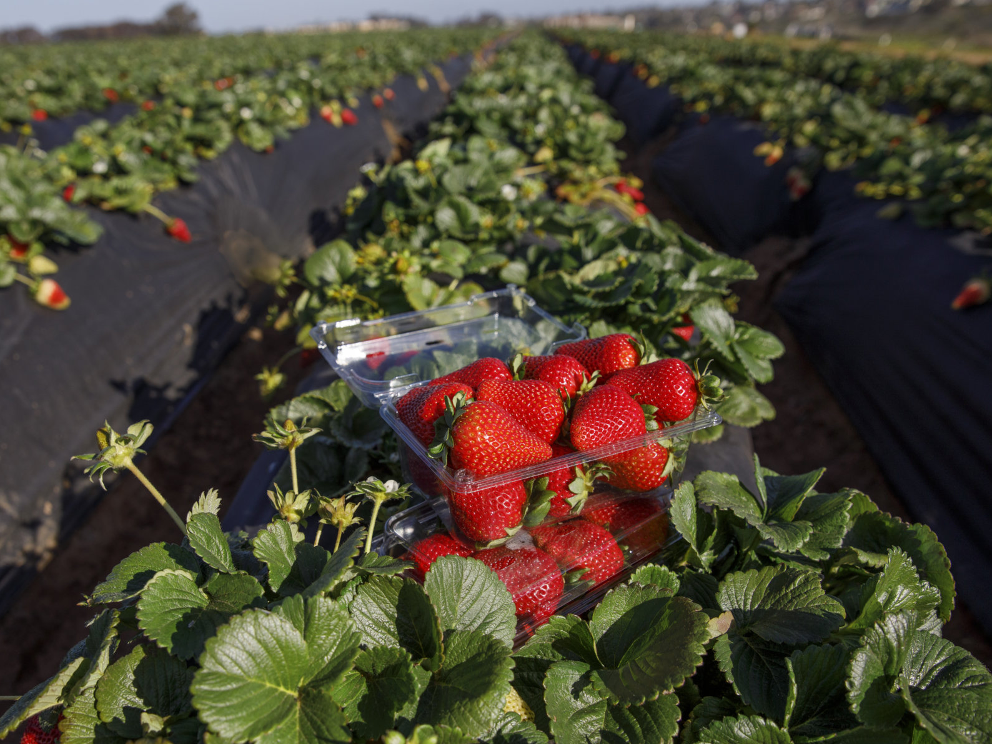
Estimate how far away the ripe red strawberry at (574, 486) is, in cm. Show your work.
Edges: (546, 474), (605, 474)
Physical size: about 2.9 cm
Size in the image = 605 - 546 = 59 px
Focal length: about 670 px
Depth = focal length * physical size / size in the image = 670 * 2.9 / 59 = 32.9 cm
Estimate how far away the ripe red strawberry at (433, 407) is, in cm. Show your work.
Edges: (467, 384), (417, 438)
Physical size: about 3.7 cm
Size in the image = sqrt((467 - 417)^2 + (438 - 384)^2) = 74 px
Depth = focal length * physical size / size in the image = 670 * 3.7 / 74 = 33.5 cm
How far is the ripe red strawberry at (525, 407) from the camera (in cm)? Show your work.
Edges: (482, 382), (560, 430)
Physical size: about 4.6 cm
Size in the image = sqrt((560 - 482)^2 + (430 - 382)^2) = 92 px
Depth = focal length * physical size / size in the image = 670 * 4.6 / 92 = 33.5 cm
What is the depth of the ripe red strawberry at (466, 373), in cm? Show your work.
Edges: (428, 384), (503, 361)
Physical size: about 4.2 cm
Size in the image = sqrt((503 - 428)^2 + (384 - 361)^2) = 78 px
Depth = focal length * physical size / size in the image = 670 * 4.2 / 78 = 36.1 cm
